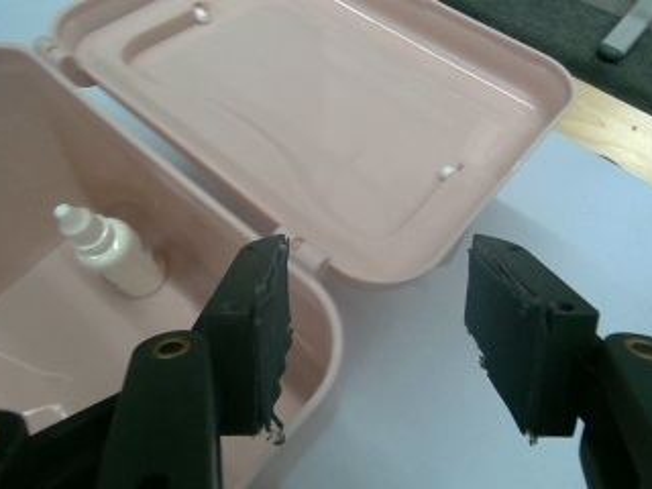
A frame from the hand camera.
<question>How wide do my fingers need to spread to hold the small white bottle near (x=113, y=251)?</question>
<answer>Around 2.8 centimetres across.</answer>
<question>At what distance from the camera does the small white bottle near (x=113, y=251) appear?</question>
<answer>22.9 centimetres from the camera.</answer>
